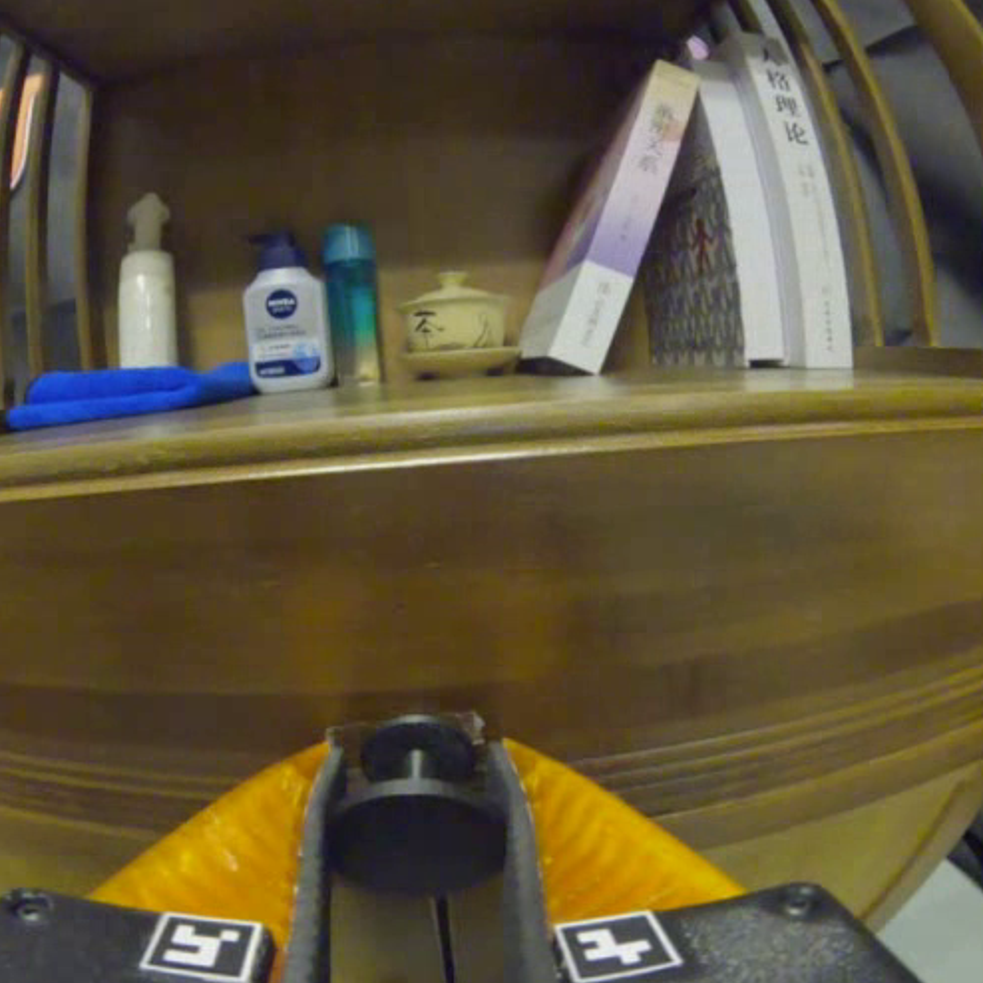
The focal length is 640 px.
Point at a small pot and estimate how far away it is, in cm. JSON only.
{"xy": [456, 317], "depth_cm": 41.0}
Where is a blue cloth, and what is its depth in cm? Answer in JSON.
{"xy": [76, 396], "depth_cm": 35.6}
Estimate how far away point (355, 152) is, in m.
0.452
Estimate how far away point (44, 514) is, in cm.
15.3
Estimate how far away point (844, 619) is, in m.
0.157
